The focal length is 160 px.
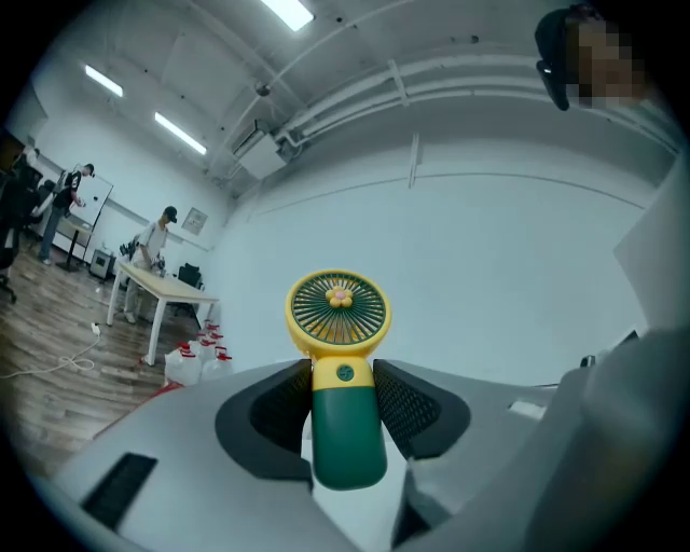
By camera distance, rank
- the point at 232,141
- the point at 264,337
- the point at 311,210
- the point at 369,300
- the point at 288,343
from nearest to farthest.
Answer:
the point at 369,300 < the point at 288,343 < the point at 264,337 < the point at 311,210 < the point at 232,141

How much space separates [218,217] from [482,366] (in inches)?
204.38

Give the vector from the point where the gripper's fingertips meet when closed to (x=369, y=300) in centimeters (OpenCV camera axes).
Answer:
(1.1, -3.6, 0.9)

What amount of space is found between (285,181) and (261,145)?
669mm

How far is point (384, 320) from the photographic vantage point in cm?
10.8

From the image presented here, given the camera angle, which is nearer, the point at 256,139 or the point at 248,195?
the point at 256,139

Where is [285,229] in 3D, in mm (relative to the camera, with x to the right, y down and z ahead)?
(-632, -520, 1670)

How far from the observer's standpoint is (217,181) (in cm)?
314.2

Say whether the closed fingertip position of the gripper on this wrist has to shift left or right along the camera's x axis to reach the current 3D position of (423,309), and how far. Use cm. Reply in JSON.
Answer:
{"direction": "right", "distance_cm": 36.9}

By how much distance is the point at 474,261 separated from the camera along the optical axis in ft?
2.158

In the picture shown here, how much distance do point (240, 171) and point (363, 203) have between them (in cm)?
331.5

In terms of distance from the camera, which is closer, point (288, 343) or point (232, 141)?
point (288, 343)

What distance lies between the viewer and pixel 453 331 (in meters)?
0.618

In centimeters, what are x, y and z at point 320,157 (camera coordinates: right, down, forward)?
(-32.1, -167.9, 198.3)

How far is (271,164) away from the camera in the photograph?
210.8cm

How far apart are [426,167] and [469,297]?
37.65 inches

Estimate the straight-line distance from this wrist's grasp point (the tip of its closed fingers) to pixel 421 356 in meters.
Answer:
0.710

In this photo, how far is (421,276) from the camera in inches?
30.73

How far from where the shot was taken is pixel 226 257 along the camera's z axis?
98.36 inches

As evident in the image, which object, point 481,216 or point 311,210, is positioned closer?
point 481,216

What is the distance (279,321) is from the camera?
3.945 feet

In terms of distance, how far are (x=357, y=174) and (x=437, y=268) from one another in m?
1.178

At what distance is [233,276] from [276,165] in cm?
178.9

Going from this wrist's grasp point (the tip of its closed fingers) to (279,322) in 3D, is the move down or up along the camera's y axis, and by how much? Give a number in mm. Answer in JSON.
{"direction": "down", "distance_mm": 305}

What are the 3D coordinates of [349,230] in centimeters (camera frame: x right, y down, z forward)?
(4.5, -34.1, 115.4)

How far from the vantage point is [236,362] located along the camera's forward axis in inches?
53.03

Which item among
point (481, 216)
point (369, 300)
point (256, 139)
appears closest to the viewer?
point (369, 300)
